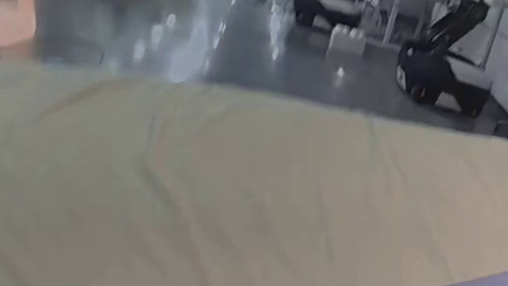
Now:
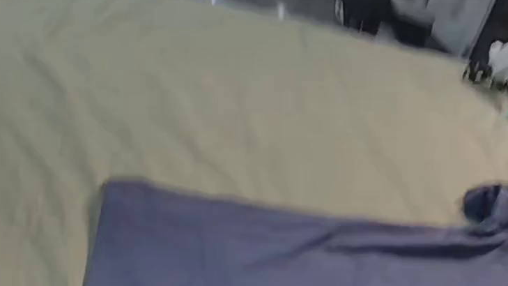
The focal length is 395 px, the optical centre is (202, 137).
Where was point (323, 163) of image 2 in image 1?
[390, 267]
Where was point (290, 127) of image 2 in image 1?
[363, 234]
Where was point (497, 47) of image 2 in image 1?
out of view
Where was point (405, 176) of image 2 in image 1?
[457, 274]
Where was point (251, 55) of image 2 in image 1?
[329, 161]
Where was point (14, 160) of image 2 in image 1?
[146, 270]
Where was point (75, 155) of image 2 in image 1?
[195, 266]
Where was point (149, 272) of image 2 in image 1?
out of view
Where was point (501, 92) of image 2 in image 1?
out of view
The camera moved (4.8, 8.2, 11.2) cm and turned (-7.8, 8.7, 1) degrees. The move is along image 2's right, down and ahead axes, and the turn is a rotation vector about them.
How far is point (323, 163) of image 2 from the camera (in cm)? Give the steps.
Match in image 1: (390, 267)
Lens distortion: too large to triangulate
Estimated depth ≈ 47.2 cm
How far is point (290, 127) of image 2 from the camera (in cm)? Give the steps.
Match in image 1: (363, 234)
Lens distortion: too large to triangulate
Estimated depth ≈ 52.2 cm
